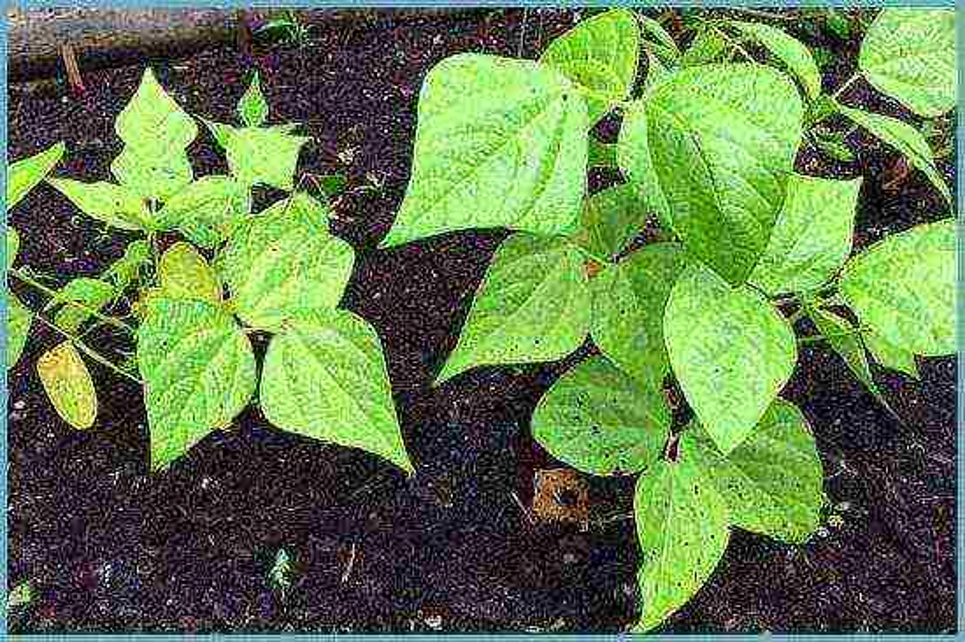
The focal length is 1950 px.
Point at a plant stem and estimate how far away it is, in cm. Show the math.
Location: (78, 304)
Edges: (9, 271), (134, 332)
Size in pixels = √((134 − 9)² + (332 − 271)²) = 139 px
Physical size ≈ 7.3 cm
Depth = focal length × physical size / size in pixels = 1950 × 7.3 / 139 = 102.4 cm
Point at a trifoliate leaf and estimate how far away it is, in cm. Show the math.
Location: (495, 149)
Edges: (383, 246), (572, 83)
Size in pixels = √((572 − 383)² + (246 − 83)²) = 250 px
Physical size ≈ 11.1 cm
Depth = focal length × physical size / size in pixels = 1950 × 11.1 / 250 = 86.6 cm
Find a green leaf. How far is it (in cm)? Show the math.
Location: (716, 156)
Edges: (711, 65), (729, 281)
Size in pixels = √((729 − 711)² + (281 − 65)²) = 217 px
Physical size ≈ 9.7 cm
Depth = focal length × physical size / size in pixels = 1950 × 9.7 / 217 = 87.2 cm
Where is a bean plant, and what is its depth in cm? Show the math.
Location: (693, 256)
Edges: (609, 14), (772, 535)
Size in pixels = √((772 − 609)² + (535 − 14)²) = 546 px
Physical size ≈ 27.0 cm
Depth = focal length × physical size / size in pixels = 1950 × 27.0 / 546 = 96.4 cm
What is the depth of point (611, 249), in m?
1.047
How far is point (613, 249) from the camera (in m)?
1.047
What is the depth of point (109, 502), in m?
1.149
